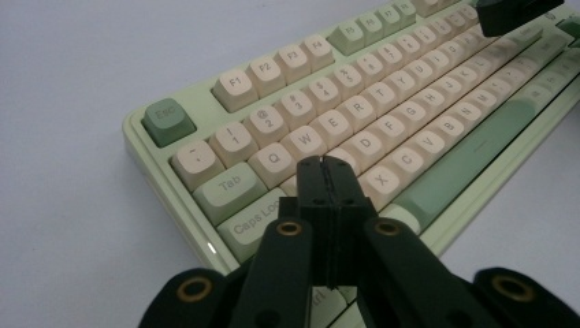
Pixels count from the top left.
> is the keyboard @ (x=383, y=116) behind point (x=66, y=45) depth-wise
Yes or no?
no
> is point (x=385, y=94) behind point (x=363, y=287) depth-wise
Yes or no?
yes
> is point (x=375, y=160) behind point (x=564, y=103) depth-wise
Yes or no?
no
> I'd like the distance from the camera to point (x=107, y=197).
150 millimetres from the camera.
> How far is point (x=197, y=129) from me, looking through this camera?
Depth: 144 millimetres.
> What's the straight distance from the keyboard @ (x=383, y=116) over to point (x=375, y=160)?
Just about 29 millimetres.
